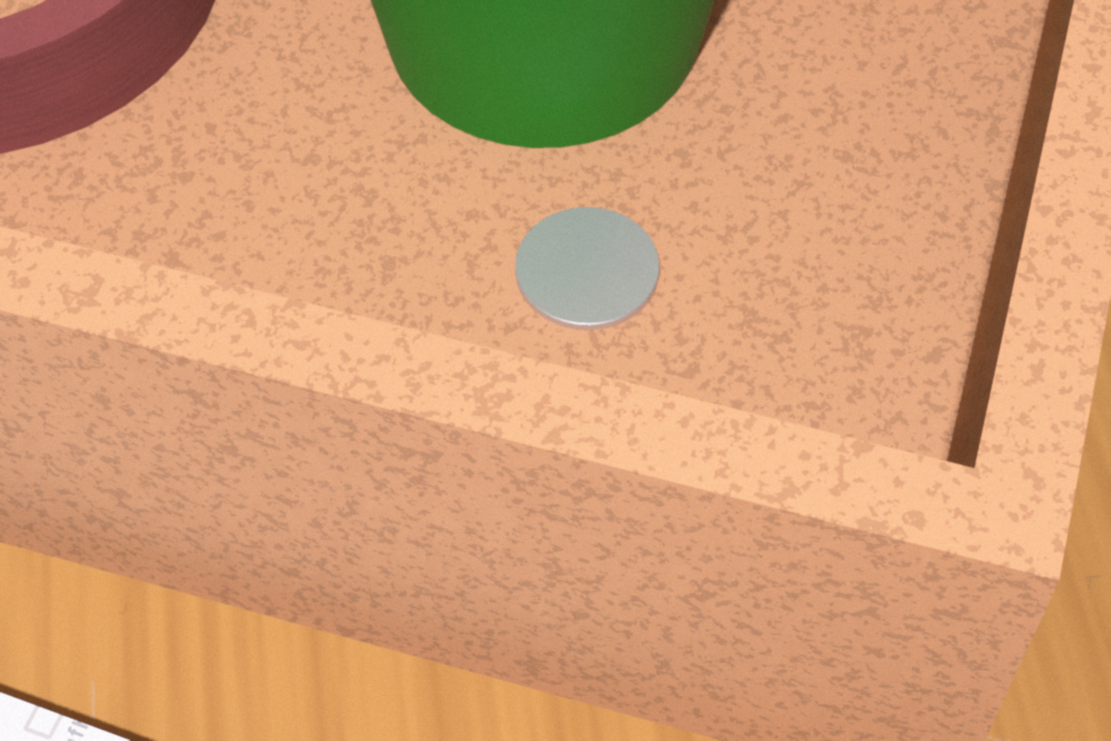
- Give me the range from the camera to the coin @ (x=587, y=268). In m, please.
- 0.347 metres
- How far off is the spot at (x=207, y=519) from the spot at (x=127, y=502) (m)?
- 0.013 metres
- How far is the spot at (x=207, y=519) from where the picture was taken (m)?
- 0.294 metres
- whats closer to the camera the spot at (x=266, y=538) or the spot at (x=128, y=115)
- The spot at (x=266, y=538)
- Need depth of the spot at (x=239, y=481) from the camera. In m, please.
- 0.280 metres
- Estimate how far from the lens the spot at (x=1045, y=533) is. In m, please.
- 0.240 metres
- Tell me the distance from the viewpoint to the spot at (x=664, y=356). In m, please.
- 0.340 metres
